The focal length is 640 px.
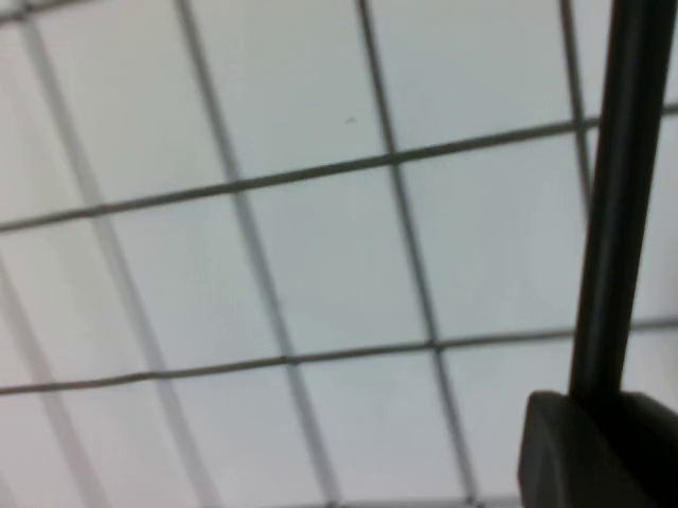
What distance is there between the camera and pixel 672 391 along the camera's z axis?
0.227 m

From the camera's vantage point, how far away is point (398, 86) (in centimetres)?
21.5

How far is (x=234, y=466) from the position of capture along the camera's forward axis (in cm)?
28.8

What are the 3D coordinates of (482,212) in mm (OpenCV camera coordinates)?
(51, -20, 224)

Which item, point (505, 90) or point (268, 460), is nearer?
point (505, 90)

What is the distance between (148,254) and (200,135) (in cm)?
5.7

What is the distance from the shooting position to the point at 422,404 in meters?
0.254

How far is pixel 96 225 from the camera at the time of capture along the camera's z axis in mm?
262

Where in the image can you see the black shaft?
(620,189)

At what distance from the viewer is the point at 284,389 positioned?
0.266m

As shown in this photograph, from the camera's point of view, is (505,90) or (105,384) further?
(105,384)

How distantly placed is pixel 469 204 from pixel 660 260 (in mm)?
64

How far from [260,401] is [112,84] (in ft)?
0.452

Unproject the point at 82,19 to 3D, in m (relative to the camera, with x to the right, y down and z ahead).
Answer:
(-0.091, -0.089, 0.232)

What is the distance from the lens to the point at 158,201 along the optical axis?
253 mm

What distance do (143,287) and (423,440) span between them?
5.16 inches

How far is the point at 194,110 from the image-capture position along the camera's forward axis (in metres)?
0.233
